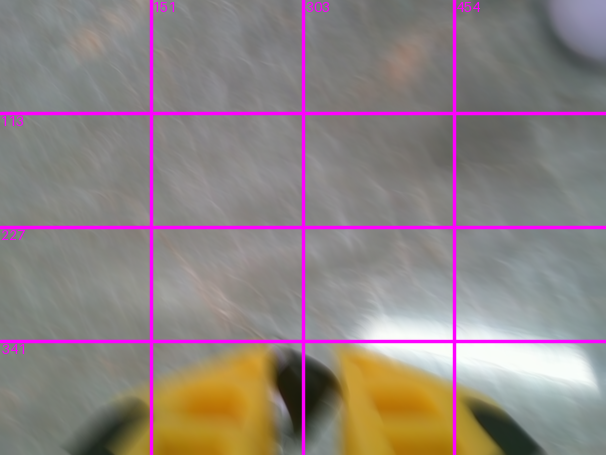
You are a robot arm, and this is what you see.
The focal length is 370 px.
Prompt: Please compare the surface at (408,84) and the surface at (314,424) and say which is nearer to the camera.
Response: the surface at (314,424)

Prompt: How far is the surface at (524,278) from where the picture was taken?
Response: about 134 mm

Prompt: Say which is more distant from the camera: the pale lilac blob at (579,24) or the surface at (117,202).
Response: the surface at (117,202)

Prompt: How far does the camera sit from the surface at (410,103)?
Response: about 136 mm

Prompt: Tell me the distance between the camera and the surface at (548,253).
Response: about 129 mm

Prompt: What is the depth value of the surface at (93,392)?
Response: about 278 mm

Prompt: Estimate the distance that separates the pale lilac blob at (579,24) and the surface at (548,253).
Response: about 72 mm

